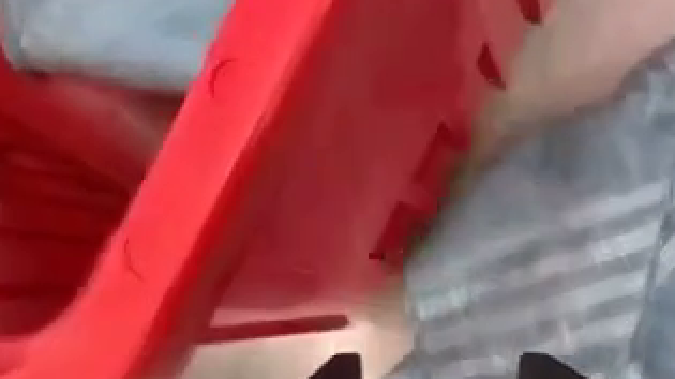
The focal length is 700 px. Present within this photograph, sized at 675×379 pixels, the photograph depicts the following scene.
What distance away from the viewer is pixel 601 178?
0.281m

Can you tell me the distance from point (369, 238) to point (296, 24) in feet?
0.441

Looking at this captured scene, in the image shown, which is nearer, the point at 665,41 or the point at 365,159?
the point at 365,159

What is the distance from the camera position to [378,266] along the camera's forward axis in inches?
11.06

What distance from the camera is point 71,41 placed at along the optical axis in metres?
0.302

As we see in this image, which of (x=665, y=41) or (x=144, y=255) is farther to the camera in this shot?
(x=665, y=41)

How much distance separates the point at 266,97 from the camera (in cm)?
13.1

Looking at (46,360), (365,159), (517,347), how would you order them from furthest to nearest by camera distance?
(517,347)
(365,159)
(46,360)

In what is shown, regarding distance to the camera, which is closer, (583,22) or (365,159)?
(365,159)

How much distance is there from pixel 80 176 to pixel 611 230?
24.4 cm

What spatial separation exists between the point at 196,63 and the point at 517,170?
14.0 centimetres

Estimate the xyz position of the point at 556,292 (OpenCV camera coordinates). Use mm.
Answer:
(92, 43, 284)

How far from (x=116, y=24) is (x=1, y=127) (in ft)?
0.395

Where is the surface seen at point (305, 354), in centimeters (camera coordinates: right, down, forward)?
(-1.6, 8.2, 34.0)

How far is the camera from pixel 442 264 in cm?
30.0

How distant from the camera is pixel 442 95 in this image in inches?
9.88

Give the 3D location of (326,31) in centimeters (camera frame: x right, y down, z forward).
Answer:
(-0.2, -2.9, 13.2)

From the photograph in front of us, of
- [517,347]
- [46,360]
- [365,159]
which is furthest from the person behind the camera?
[517,347]

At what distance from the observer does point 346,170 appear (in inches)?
7.88

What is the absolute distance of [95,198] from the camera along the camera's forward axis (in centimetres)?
31.8

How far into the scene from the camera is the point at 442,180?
1.010 feet
